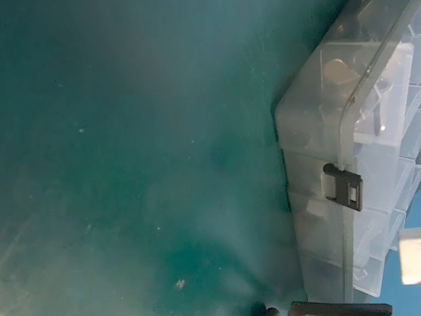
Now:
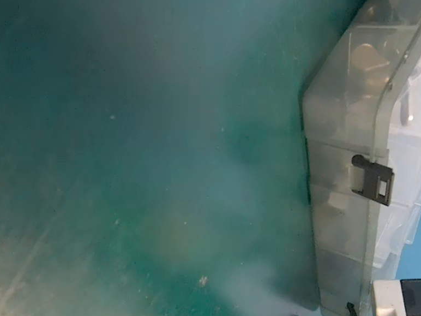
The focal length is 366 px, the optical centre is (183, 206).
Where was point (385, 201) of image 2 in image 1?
[357, 206]
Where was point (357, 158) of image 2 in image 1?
[328, 167]
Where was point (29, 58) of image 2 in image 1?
[0, 79]
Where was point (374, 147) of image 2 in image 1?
[342, 155]
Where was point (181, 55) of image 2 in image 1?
[148, 73]
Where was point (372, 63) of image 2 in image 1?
[344, 77]
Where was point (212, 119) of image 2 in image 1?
[182, 131]
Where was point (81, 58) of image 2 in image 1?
[50, 78]
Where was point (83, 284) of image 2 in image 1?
[58, 284]
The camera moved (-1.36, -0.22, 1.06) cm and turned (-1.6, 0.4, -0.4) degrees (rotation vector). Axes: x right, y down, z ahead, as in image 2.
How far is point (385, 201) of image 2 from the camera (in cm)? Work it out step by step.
Same point in image 1: (357, 206)
Lens distortion: small
With the camera's turn undone = (357, 206) rotated by (1.6, -0.4, 0.4) degrees = (354, 197)
Parallax in x = 354 - 385 = -31 px
Pixels from centre = 354 - 183 = 171 px
Depth = (focal length * move right - pixels from centre * move ahead) / parallax = (366 * (-1.36) - 171 * 1.06) / (-31) = (-497.76 - 181.26) / (-31) = -679.02 / (-31) = 21.9 cm
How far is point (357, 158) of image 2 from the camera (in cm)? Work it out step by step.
Same point in image 1: (328, 167)
Lens distortion: small
With the camera's turn undone = (328, 167) rotated by (1.6, -0.4, 0.4) degrees = (326, 158)
Parallax in x = 326 - 357 = -31 px
Pixels from centre = 326 - 183 = 143 px
Depth = (focal length * move right - pixels from centre * move ahead) / parallax = (366 * (-1.36) - 143 * 1.06) / (-31) = (-497.76 - 151.58) / (-31) = -649.34 / (-31) = 20.9 cm
